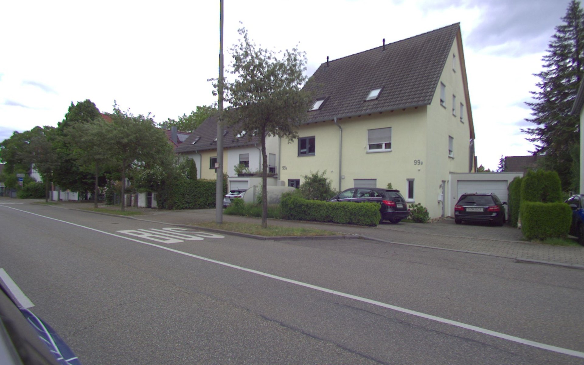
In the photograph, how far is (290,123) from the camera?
12.1m

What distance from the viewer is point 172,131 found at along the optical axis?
47.2 m

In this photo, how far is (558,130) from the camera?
33887mm

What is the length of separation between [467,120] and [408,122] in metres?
10.4

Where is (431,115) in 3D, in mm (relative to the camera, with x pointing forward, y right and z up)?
(15571, 7376, 3310)

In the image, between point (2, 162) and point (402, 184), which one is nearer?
point (402, 184)

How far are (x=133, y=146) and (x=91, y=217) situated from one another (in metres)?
5.05

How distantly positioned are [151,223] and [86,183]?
24.2m

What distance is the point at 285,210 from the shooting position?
14.2 meters

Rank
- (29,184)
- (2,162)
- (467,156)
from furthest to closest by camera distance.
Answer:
(2,162) → (29,184) → (467,156)

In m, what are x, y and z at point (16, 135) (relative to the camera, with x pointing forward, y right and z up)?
(68.12, -60.85, 10.02)

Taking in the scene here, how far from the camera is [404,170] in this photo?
15701 millimetres

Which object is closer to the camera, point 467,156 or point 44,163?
point 467,156

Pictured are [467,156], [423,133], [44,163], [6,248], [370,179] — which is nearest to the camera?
[6,248]

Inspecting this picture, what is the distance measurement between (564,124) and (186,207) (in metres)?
38.1

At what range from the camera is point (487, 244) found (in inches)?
342

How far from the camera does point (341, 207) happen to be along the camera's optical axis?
1242 cm

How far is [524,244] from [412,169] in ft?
23.9

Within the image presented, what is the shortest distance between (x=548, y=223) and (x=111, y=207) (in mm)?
30292

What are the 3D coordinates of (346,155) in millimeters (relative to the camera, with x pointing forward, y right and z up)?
(17872, 3476, 1467)

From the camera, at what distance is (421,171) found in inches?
597

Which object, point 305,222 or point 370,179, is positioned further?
point 370,179

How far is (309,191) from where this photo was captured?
50.8ft
